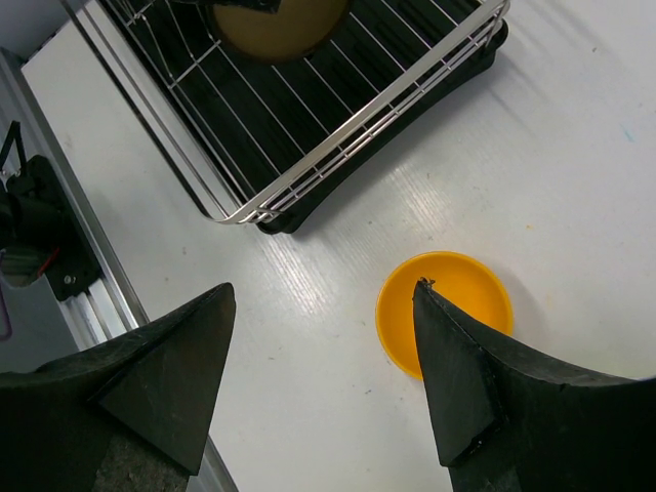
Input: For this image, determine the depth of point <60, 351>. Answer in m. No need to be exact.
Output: Estimated at 0.50 meters.
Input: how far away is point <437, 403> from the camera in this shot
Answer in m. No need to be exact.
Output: It's roughly 0.11 meters from the lens.
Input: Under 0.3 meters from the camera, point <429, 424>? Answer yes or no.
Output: No.
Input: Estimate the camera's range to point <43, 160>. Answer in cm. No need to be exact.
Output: Estimated at 54 centimeters.
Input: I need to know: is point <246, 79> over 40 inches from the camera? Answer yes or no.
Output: No.
